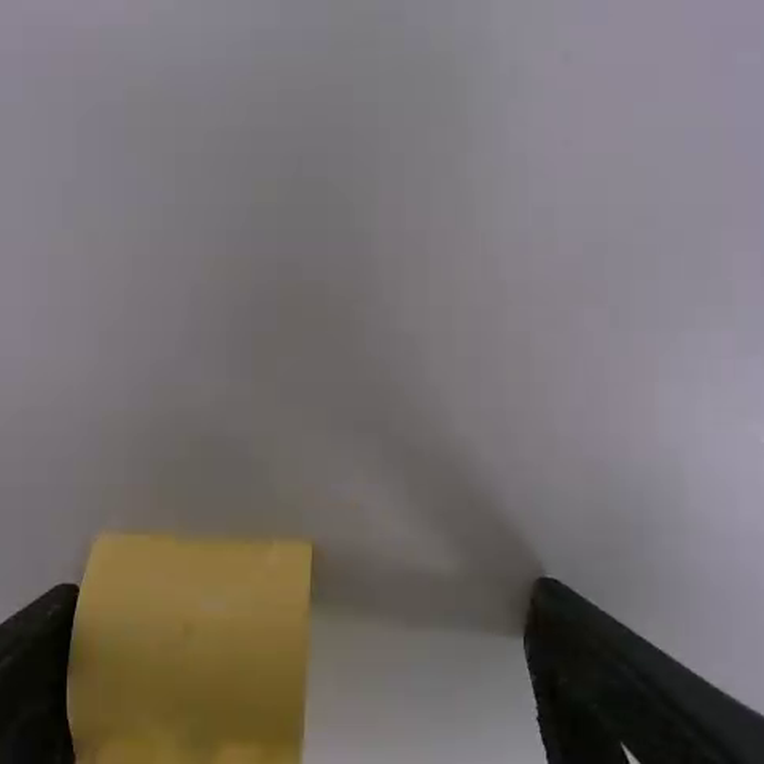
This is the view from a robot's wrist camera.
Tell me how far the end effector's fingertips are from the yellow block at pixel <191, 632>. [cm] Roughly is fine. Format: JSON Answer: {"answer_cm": 2}
